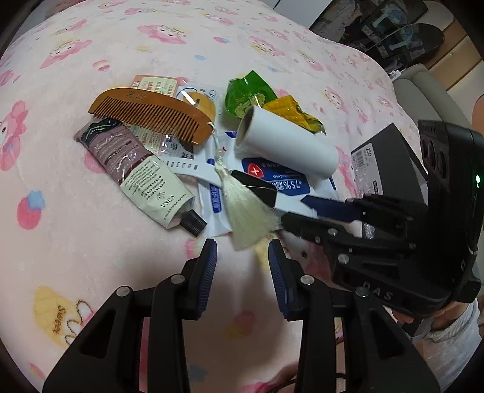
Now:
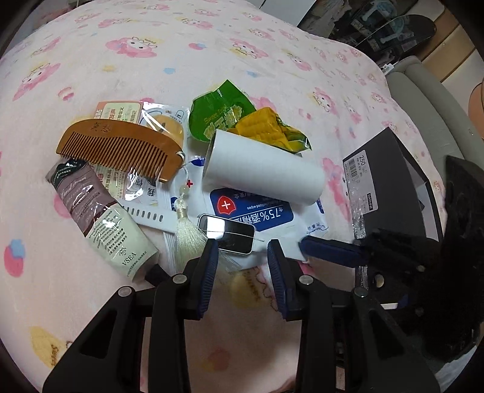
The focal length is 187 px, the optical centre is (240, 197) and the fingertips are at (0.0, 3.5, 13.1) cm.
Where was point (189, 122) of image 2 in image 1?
[225, 99]
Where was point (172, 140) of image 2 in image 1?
[204, 114]
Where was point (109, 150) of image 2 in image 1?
[144, 114]
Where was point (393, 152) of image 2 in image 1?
[398, 147]
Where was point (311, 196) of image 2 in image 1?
[327, 172]
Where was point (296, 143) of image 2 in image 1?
[315, 125]
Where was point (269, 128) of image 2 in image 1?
[293, 111]
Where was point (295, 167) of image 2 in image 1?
[316, 145]
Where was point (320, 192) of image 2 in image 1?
[334, 170]
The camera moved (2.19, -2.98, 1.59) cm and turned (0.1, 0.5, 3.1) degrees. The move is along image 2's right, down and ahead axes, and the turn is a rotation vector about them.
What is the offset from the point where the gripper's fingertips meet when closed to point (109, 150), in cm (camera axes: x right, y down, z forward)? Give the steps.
Match in image 1: (144, 114)
Lens distortion: too large to triangulate
Depth by eye ≈ 11.6 cm
Right of the camera ≈ -10.2 cm
Down from the camera ≈ -3.7 cm
Offset = (right, down, depth) - fingertips = (-10.2, -3.7, 11.6) - (0.0, 3.5, 13.1) = (-10.2, -7.2, -1.5) cm
Between the fingers? no
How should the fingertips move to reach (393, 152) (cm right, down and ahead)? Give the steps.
Match in image 1: (398, 147)
Lens distortion: too large to triangulate
Depth by eye ≈ 18.4 cm
Right of the camera ≈ 20.9 cm
Down from the camera ≈ -6.2 cm
Offset = (right, down, depth) - fingertips = (20.9, -6.2, 18.4) - (0.0, 3.5, 13.1) = (20.9, -9.7, 5.3) cm
Between the fingers? no
